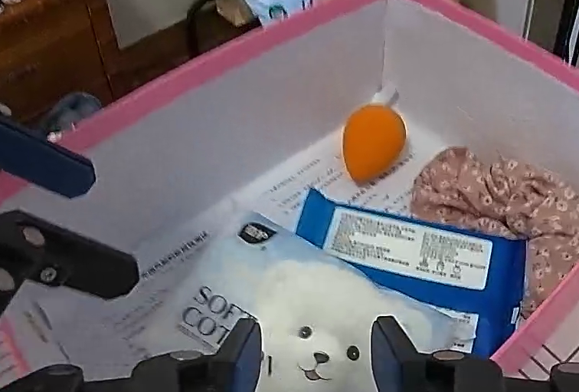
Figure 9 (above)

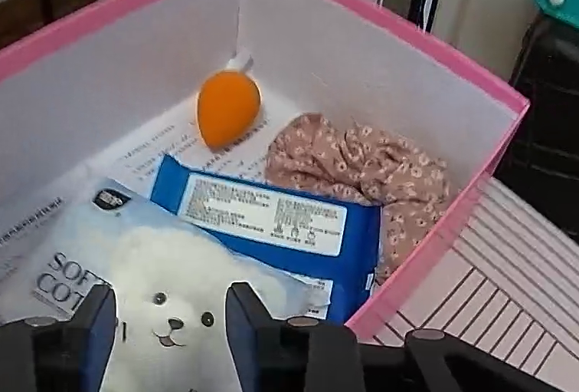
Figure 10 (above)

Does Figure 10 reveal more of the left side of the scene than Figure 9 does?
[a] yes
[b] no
b
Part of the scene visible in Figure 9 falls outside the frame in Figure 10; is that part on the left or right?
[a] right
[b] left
b
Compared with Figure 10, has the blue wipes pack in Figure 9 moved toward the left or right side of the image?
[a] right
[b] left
a
